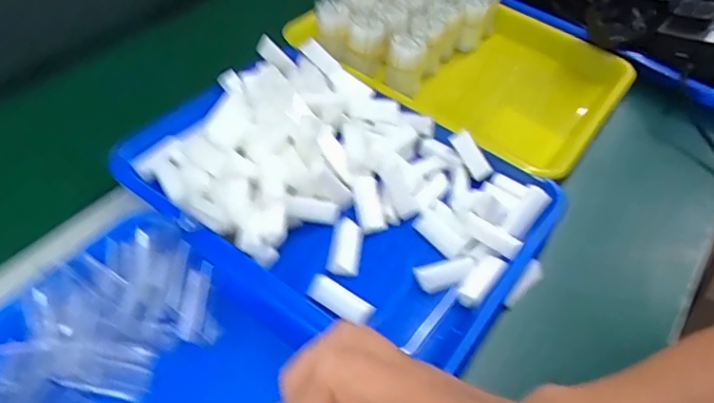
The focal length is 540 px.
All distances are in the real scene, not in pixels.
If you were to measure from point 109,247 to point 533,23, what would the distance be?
528 millimetres

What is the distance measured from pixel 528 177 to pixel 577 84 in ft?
0.757

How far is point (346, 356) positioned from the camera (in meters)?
0.235

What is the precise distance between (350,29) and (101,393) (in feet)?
1.297

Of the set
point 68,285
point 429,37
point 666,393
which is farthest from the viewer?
point 429,37

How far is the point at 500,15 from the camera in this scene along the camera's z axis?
2.076ft

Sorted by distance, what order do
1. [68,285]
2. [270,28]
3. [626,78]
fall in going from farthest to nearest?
[270,28] > [626,78] > [68,285]

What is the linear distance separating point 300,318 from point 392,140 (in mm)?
215

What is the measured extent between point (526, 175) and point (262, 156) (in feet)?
0.770

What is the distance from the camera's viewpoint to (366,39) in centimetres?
55.1

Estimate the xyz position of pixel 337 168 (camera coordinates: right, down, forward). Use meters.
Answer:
(-0.017, -0.028, 0.467)

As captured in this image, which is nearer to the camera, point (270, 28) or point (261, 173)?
point (261, 173)

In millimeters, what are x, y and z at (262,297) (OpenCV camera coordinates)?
(-68, 69, 385)

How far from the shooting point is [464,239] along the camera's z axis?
445 mm

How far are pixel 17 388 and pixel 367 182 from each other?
0.938 feet

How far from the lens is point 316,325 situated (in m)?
0.371

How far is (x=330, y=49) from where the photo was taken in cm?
56.1

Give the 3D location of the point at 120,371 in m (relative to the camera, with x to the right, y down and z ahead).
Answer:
(-0.155, 0.111, 0.352)

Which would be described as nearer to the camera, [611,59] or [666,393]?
[666,393]

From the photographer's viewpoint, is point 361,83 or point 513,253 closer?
point 513,253

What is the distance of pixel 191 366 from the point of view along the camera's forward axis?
365 mm

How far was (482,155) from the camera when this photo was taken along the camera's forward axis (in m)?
0.491

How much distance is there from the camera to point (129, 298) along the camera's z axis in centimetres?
37.0
